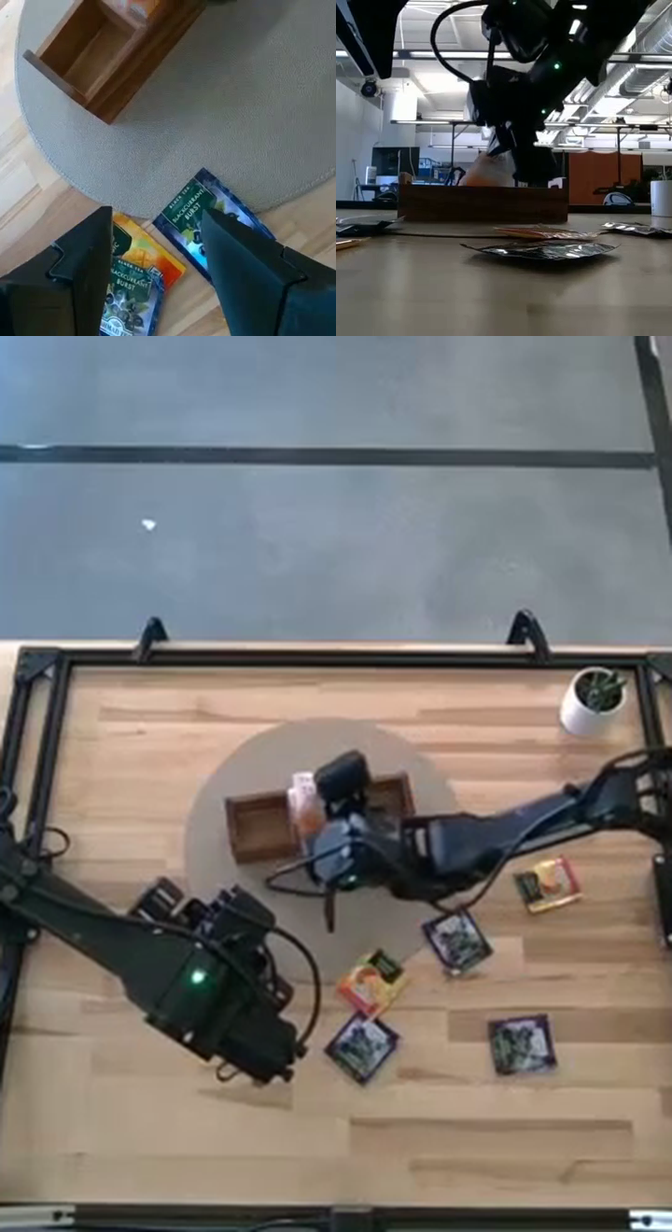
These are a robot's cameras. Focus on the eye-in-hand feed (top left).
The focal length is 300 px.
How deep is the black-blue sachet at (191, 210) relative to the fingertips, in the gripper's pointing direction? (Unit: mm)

125 millimetres along the approach axis.

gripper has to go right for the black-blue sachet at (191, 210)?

Yes.

